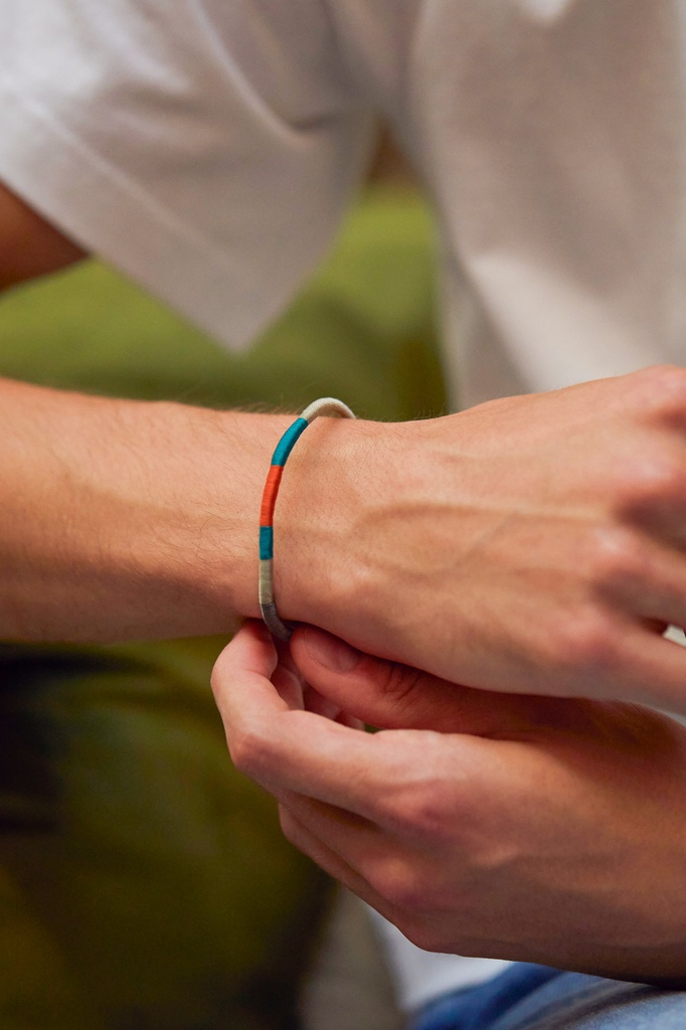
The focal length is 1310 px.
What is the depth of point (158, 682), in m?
0.443
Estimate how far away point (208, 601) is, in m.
0.361
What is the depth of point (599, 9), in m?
0.407
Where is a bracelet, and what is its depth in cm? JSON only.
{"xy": [270, 504], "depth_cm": 33.7}
